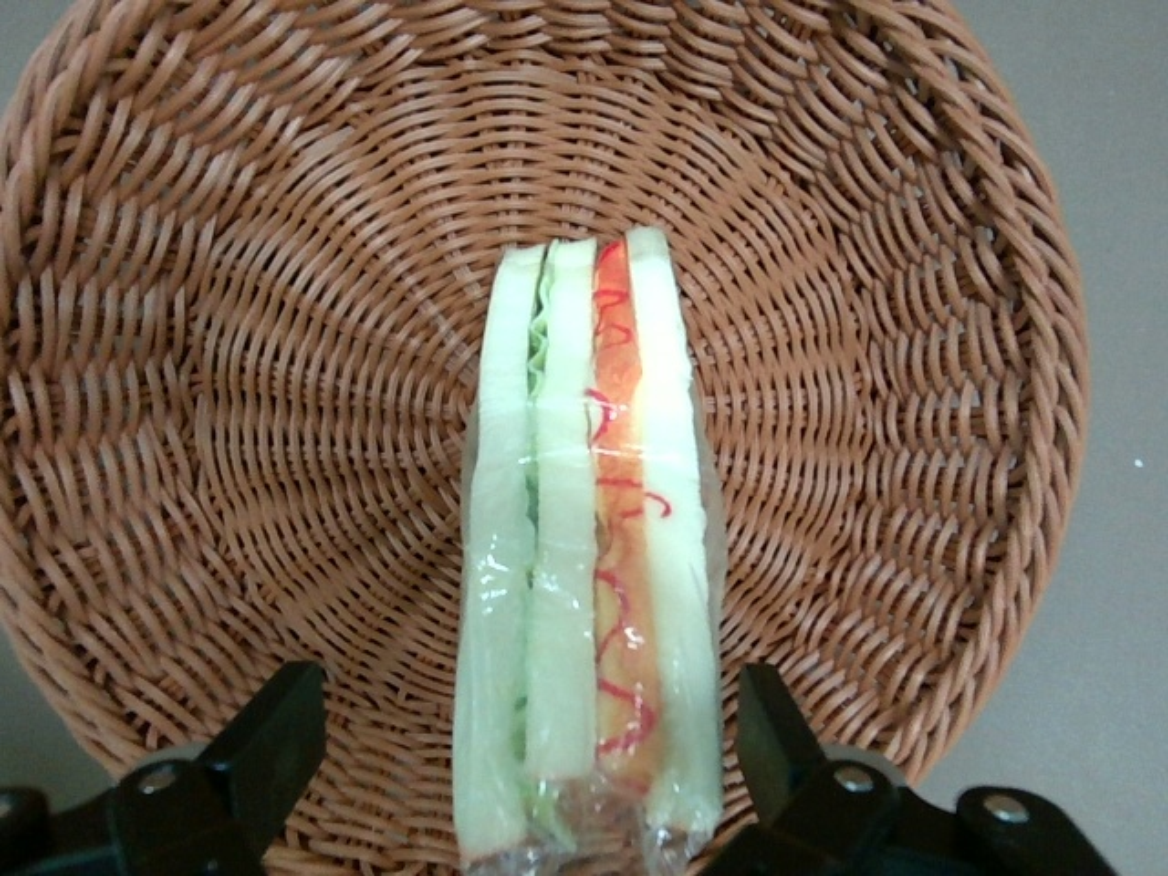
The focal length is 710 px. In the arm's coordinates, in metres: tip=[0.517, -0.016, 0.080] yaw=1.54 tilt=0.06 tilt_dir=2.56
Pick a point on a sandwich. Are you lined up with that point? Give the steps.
Sandwich: pixel (584, 603)
Going straight down, the gripper lands at: (536, 674)
Offset right in the image ≈ 0.010 m
Offset up in the image ≈ 0.025 m
Image right, in the arm's axes = (cos(yaw), sin(yaw)) = (cos(1.54), sin(1.54)) = (0.031, 1.000)
Image up, in the arm's axes = (-sin(yaw), cos(yaw)) = (-1.000, 0.031)
Move = offset right × image right + offset up × image up = 0.010 × (0.031, 1.000) + 0.025 × (-1.000, 0.031) = (-0.025, 0.011) m
Target = tip + move = (0.517, -0.016) + (-0.025, 0.011) = (0.492, -0.005) m
Length of the move = √((-0.025)² + 0.011²) = 0.027 m
Lined up (within 0.02 m)? 0.027 ≥ 0.02, so no
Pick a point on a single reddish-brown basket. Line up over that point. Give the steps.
Single reddish-brown basket: pixel (218, 367)
Going straight down, the gripper lands at: (536, 674)
Offset right in the image ≈ -0.098 m
Offset up in the image ≈ 0.071 m
Image right, in the arm's axes = (cos(yaw), sin(yaw)) = (cos(1.54), sin(1.54)) = (0.031, 1.000)
Image up, in the arm's axes = (-sin(yaw), cos(yaw)) = (-1.000, 0.031)
Move = offset right × image right + offset up × image up = -0.098 × (0.031, 1.000) + 0.071 × (-1.000, 0.031) = (-0.074, -0.096) m
Target = tip + move = (0.517, -0.016) + (-0.074, -0.096) = (0.443, -0.112) m
Length of the move = √((-0.074)² + (-0.096)²) = 0.121 m
Lined up before moving (within 0.02 m)? 0.121 ≥ 0.02, so no
